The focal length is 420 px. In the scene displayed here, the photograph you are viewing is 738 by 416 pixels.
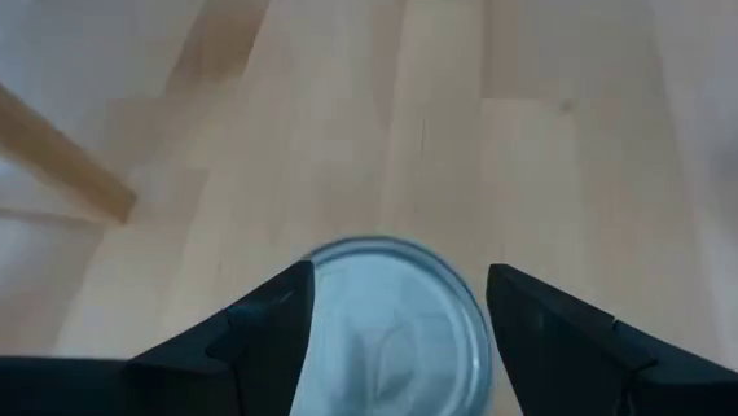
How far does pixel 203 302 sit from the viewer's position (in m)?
0.188

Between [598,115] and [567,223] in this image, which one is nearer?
[567,223]

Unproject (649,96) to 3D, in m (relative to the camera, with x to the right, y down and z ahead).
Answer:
(0.143, -0.057, 0.217)

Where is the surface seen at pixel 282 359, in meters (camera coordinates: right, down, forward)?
(-0.017, 0.029, 0.079)

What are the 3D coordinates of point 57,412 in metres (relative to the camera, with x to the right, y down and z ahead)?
(-0.027, 0.018, 0.035)

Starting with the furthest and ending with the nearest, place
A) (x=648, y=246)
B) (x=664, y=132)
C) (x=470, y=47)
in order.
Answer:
(x=470, y=47) > (x=664, y=132) > (x=648, y=246)

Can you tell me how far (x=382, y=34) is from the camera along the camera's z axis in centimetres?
25.2

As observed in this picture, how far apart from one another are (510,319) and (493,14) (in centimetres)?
21.5

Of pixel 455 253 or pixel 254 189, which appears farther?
pixel 254 189

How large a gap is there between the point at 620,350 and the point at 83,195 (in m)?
0.206

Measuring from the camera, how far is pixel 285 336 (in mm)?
81

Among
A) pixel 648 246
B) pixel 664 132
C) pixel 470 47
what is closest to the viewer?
pixel 648 246

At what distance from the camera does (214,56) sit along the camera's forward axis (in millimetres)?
257

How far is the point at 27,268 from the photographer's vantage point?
0.666 ft

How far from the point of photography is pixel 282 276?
9.4 centimetres

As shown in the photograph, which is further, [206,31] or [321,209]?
[206,31]

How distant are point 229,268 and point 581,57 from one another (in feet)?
0.708

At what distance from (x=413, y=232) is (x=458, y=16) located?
0.143 meters

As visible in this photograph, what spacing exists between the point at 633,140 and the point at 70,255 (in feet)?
0.933

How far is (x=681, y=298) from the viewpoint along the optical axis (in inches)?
6.80

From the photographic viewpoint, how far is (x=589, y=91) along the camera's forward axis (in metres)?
0.221

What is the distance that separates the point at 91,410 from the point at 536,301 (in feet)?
0.244

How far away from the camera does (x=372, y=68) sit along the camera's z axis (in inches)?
9.50
